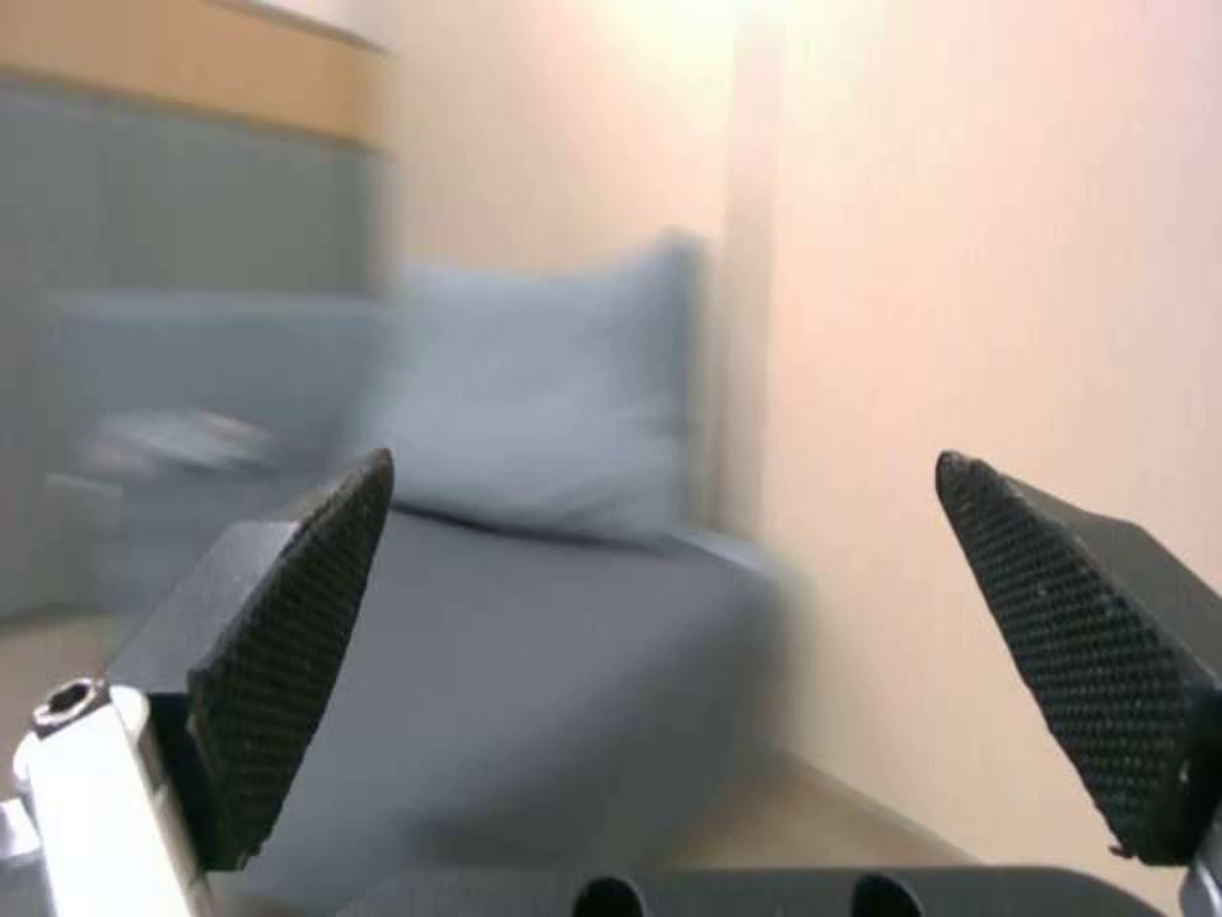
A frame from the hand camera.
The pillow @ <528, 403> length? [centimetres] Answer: 57.6 cm.
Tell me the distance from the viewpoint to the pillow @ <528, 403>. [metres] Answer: 1.028 m.
